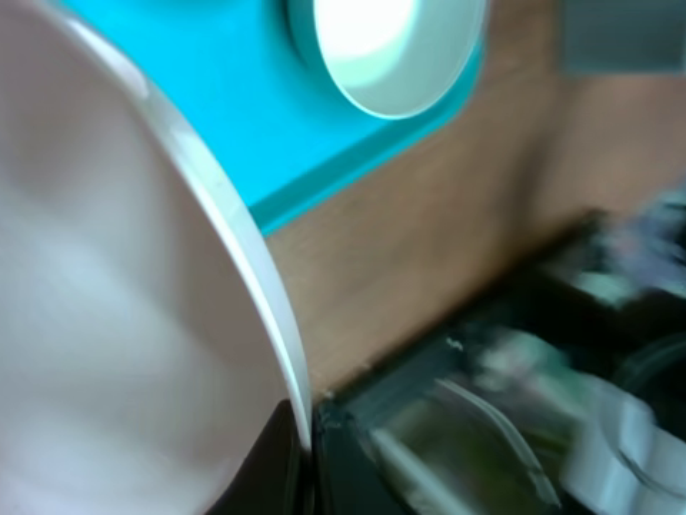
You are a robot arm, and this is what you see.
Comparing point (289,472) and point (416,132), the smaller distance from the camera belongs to point (289,472).
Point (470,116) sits 38.2 centimetres from the camera.
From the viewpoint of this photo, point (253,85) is 26.1 centimetres away.
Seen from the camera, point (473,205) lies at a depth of 42.9 centimetres.
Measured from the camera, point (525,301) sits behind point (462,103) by 11.1 centimetres.
